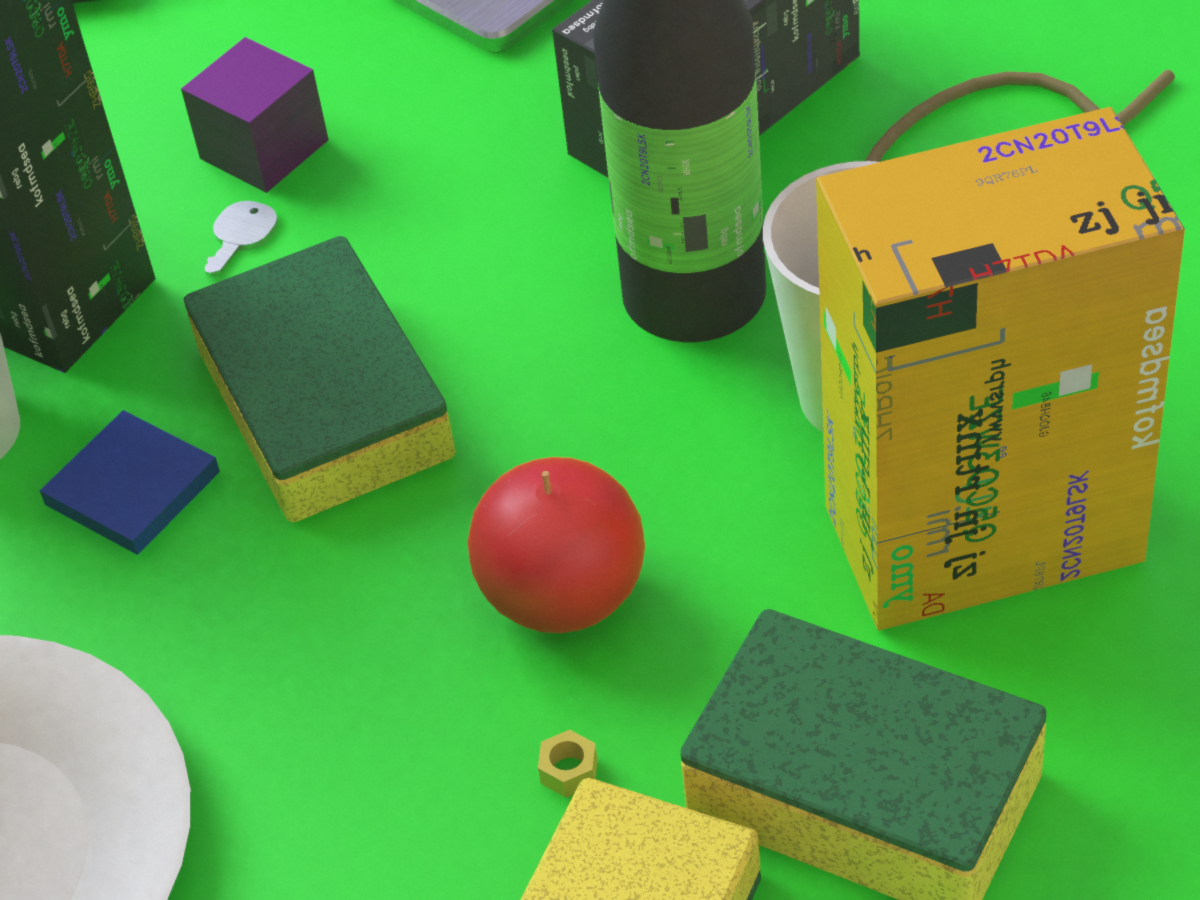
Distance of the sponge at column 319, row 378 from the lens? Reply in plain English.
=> Roughly 39.4 inches from the viewpoint.
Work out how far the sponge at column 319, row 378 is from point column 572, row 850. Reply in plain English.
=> Roughly 9.5 inches in a straight line.
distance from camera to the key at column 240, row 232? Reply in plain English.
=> 43.3 inches.
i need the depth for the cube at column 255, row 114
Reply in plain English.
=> I'd estimate 43.0 inches.
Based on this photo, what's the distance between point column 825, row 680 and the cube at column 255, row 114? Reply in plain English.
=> Estimated: 15.1 inches.
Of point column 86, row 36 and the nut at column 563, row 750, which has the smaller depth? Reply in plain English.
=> The closer one is the nut at column 563, row 750.
